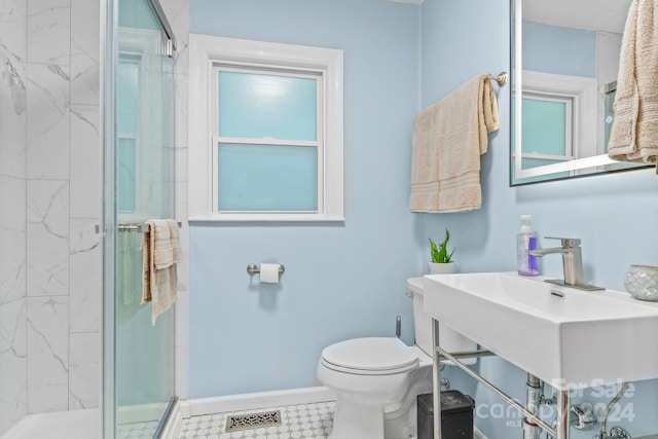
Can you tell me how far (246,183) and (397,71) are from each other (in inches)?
44.5

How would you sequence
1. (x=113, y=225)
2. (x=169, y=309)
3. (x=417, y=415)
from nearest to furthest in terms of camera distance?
1. (x=113, y=225)
2. (x=417, y=415)
3. (x=169, y=309)

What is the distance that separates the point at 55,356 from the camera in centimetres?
178

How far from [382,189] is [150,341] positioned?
1.44 m

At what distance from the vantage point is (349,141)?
82.7 inches

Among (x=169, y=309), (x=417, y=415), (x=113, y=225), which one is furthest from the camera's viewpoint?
(x=169, y=309)

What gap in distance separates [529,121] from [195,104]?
1.59 meters

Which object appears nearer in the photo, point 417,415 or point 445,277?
point 445,277

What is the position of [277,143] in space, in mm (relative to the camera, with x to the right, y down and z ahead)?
(-298, -436, 2051)

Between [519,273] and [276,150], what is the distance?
1.40 meters

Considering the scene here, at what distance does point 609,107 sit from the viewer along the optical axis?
1.01 m

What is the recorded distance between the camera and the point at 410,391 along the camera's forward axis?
1.68m

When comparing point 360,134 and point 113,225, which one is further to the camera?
point 360,134

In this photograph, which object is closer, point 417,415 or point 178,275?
point 417,415

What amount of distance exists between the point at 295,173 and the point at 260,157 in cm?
22

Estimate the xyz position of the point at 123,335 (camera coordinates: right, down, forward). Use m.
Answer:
(-0.72, 0.41, 1.25)

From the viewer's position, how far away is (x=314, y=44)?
205 centimetres

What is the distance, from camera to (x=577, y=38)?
1128 millimetres

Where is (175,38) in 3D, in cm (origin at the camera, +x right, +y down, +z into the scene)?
(-81, -95, 188)

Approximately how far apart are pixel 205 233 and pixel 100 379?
93 centimetres

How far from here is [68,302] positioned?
178cm

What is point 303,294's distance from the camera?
2.05 meters

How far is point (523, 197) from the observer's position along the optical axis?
1.36 meters
